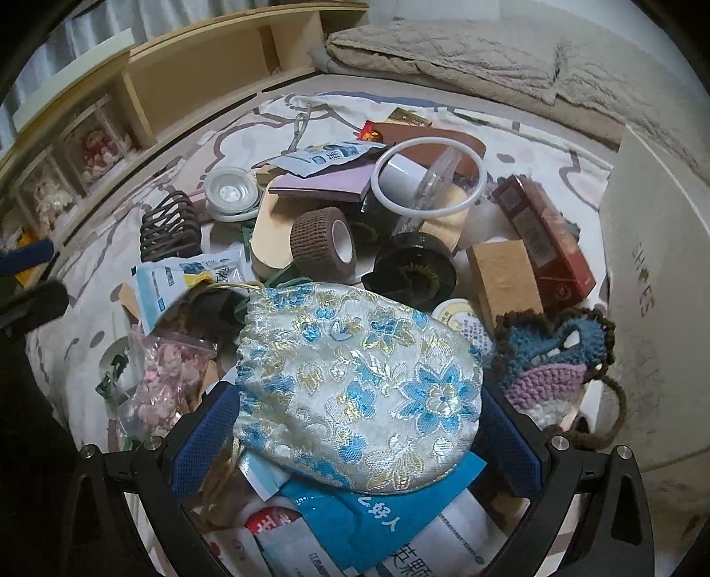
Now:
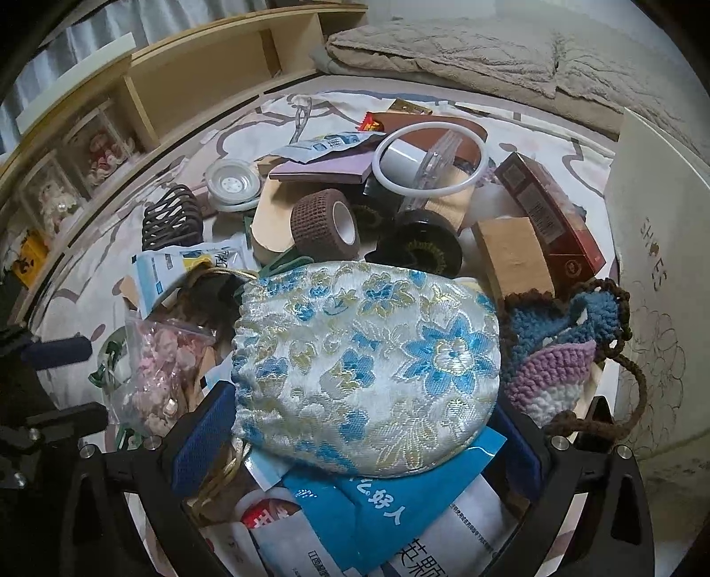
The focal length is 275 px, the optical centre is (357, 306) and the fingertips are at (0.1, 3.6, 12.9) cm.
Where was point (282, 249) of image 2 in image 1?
[281, 266]
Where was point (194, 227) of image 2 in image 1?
[193, 237]
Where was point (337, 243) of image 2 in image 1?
[335, 263]
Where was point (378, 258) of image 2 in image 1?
[376, 280]
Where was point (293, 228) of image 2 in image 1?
[293, 246]
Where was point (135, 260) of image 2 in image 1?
[135, 272]
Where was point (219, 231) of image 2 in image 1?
[217, 240]
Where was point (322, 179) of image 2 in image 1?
[322, 195]
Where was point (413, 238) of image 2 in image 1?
[409, 261]
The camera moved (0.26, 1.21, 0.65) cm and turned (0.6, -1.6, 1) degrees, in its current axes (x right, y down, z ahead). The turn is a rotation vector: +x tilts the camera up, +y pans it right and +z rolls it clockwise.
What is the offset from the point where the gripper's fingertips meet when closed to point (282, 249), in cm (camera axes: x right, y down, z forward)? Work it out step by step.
Match in image 1: (281, 266)
Lens distortion: too large to triangulate
Depth ≈ 16.4 cm
Right of the camera ≈ -4.7 cm
Down from the camera ≈ -3.5 cm
From the fingertips = (right, down, depth) − fingertips = (-4.7, -3.5, 16.4) − (0.1, 3.6, 12.9) = (-4.8, -7.1, 3.5) cm
Would the fingertips close on that exact spot? no
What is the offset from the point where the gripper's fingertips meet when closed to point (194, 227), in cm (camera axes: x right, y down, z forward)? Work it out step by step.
Match in image 1: (193, 237)
Lens distortion: too large to triangulate
Depth ≈ 18.7 cm
Right of the camera ≈ -13.2 cm
Down from the camera ≈ -6.3 cm
From the fingertips = (right, down, depth) − fingertips = (-13.2, -6.3, 18.7) − (0.1, 3.6, 12.9) = (-13.3, -9.9, 5.8) cm
Would the fingertips close on that exact spot? no
